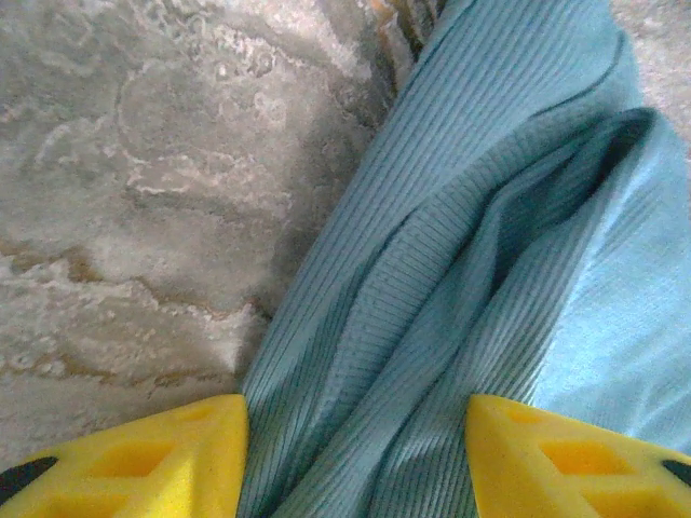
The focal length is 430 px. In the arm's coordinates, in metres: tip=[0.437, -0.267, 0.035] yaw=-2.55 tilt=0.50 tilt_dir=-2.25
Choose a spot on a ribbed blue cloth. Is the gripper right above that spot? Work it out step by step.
Ribbed blue cloth: at (500, 253)
Going straight down, the gripper lands at: (356, 419)
Error right in the picture ≈ 0.037 m
Error up in the picture ≈ 0.033 m
Picture right, in the arm's axes = (cos(yaw), sin(yaw)) = (cos(-2.55), sin(-2.55)) = (-0.830, -0.558)
Picture up, in the arm's axes = (-sin(yaw), cos(yaw)) = (0.558, -0.830)
Move = error right × picture right + error up × picture up = 0.037 × (-0.830, -0.558) + 0.033 × (0.558, -0.830) = (-0.012, -0.048) m
Target = tip + move = (0.437, -0.267) + (-0.012, -0.048) = (0.425, -0.315) m
Distance to move = √((-0.012)² + (-0.048)²) = 0.049 m
Lined up (within 0.02 m)? 0.049 ≥ 0.02, so no
